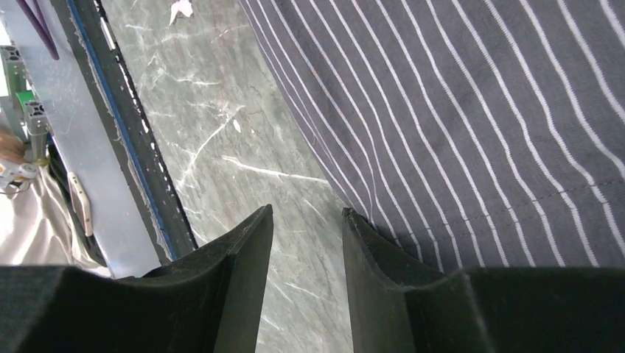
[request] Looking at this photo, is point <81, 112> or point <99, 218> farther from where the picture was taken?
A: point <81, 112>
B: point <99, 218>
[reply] B
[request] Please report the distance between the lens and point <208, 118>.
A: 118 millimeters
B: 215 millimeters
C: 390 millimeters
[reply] B
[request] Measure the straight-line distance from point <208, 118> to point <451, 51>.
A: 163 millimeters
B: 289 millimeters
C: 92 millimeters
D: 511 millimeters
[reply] A
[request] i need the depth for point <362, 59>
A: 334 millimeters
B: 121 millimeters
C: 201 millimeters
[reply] B
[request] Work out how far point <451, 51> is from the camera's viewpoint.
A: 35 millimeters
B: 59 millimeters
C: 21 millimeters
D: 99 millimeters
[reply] D
